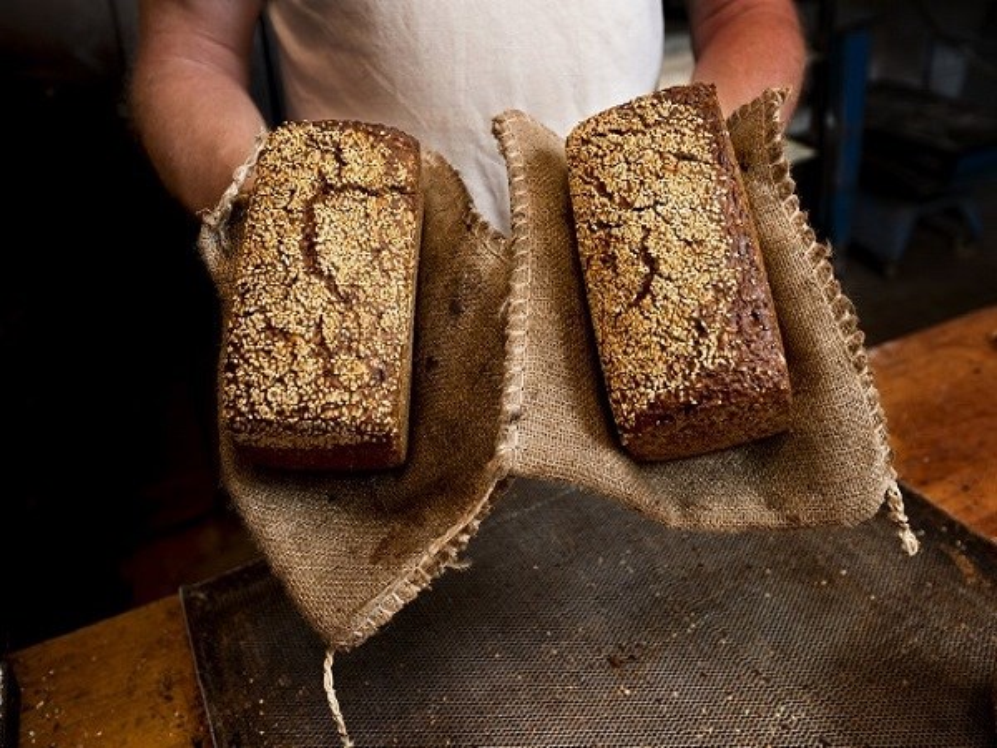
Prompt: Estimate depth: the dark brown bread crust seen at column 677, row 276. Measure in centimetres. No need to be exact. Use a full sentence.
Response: The estimated depth of the dark brown bread crust seen at column 677, row 276 from the camera is 88cm.

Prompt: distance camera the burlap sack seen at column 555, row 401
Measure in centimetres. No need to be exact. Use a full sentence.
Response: The scene depth at the burlap sack seen at column 555, row 401 is 88cm.

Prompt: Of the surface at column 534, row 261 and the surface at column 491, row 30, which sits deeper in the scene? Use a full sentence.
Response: Of the surface at column 534, row 261 and the surface at column 491, row 30, the one sitting further away is the surface at column 491, row 30.

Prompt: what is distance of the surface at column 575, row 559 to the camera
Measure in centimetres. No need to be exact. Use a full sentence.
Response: The distance between the lens and the surface at column 575, row 559 is 110cm.

